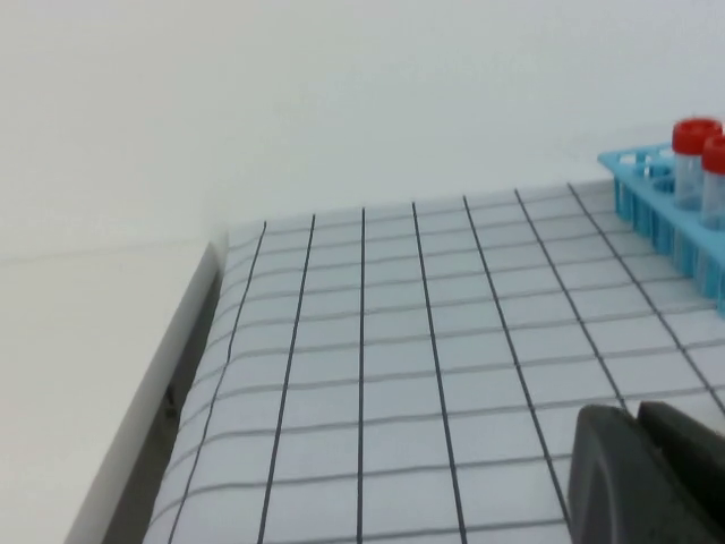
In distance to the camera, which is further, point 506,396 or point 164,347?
point 164,347

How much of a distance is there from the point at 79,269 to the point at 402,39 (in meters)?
0.342

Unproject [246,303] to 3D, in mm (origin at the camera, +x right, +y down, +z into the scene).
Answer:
(-88, 19, 514)

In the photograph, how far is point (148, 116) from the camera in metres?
0.594

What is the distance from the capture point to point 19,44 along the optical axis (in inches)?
22.20

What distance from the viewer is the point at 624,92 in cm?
59.8

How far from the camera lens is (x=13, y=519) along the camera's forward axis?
0.356 meters

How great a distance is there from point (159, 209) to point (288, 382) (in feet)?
0.937

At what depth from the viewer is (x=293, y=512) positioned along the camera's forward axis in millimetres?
332

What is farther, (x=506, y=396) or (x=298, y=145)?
(x=298, y=145)

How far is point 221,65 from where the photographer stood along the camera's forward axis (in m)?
0.576

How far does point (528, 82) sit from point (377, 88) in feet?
0.421

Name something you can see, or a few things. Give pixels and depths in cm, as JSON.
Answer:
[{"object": "rack", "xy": [663, 211], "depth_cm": 45.6}]

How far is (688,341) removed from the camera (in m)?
0.408

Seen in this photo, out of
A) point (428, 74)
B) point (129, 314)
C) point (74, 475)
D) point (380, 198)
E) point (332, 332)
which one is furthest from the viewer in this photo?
point (380, 198)

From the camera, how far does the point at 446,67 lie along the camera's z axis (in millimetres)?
582

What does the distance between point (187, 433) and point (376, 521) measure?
137mm

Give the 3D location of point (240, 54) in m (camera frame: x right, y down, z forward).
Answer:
(-0.102, -0.185, 0.573)
